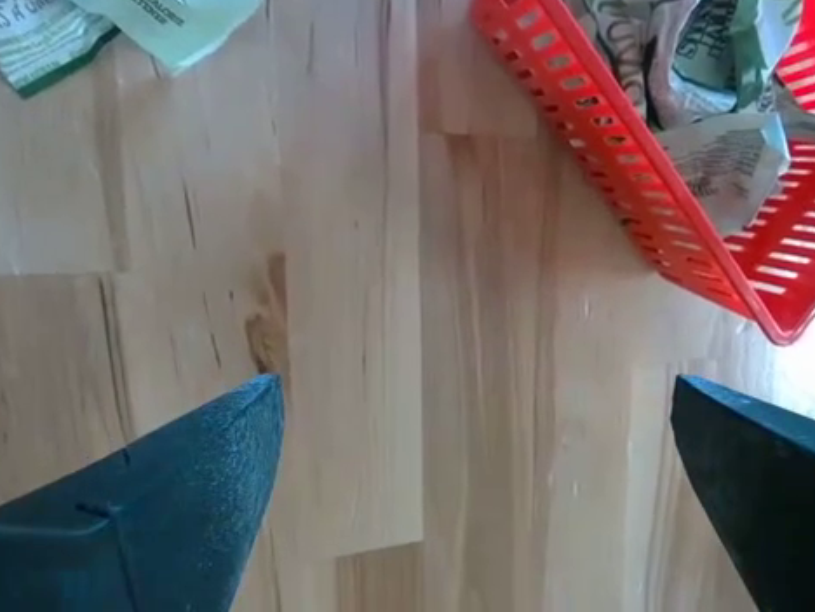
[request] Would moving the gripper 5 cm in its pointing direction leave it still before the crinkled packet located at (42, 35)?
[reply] yes
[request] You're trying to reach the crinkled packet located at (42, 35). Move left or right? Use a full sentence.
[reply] To bring the tool in line with the crinkled packet located at (42, 35), nudge it left.
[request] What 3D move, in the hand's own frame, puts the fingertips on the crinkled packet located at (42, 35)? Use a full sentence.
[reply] In the end effector's own frame, reaching the crinkled packet located at (42, 35) takes a move of 11.2 cm to the left, 6.9 cm up and 6.4 cm forward.
